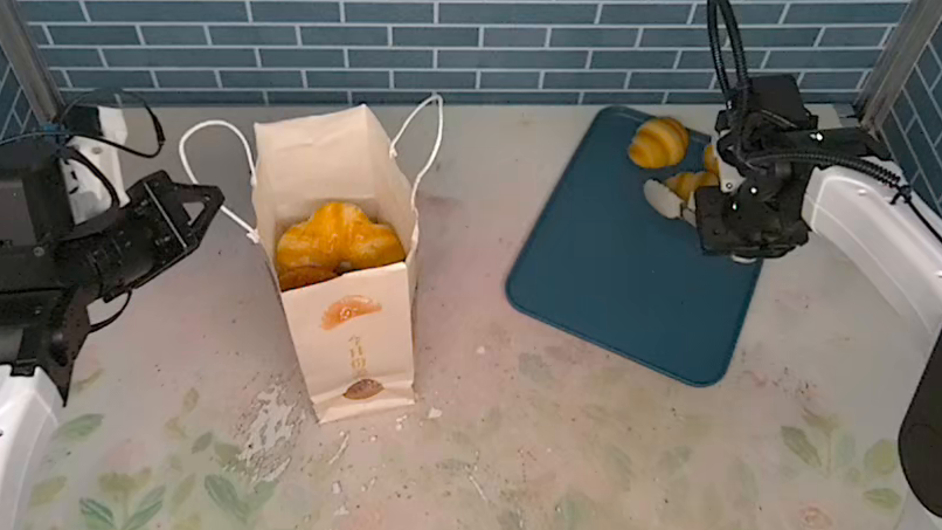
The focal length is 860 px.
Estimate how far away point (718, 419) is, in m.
0.944
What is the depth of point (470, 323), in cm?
102.0
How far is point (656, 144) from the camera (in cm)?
115.3
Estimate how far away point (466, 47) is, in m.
1.211
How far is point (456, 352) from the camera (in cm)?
99.5
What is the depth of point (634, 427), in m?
0.938
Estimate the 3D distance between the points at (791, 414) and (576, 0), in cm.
57.7
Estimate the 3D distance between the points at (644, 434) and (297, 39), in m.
0.689
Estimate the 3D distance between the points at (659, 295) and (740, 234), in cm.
21.7
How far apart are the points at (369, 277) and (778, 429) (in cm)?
50.6
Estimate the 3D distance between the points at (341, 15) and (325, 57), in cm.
8.2
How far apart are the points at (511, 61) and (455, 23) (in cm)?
11.2
